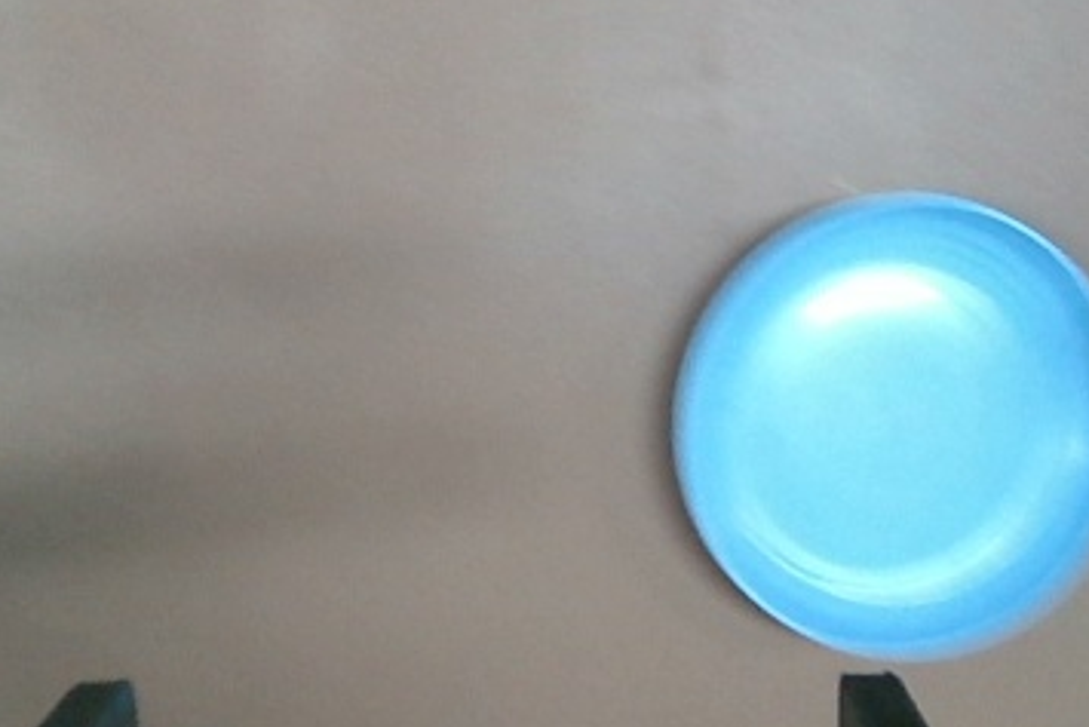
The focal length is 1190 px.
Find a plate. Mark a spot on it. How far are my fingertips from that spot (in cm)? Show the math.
Where the fingertips would meet: pixel (491, 694), depth: about 16.4 cm
Plate: pixel (906, 418), depth: about 52.4 cm
Forward = object depth - fingertip depth = 52.4 - 16.4 = 36.0 cm
Right of the fingertips: about 16.0 cm
Down from the fingertips: about 0.9 cm
Total distance = sqrt(forward^2 + right^2 + down^2) = sqrt(36.0^2 + 16.0^2 + 0.9^2) = 39.4 cm
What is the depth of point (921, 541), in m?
0.53
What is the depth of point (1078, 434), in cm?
52.4
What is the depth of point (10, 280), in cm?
49.3
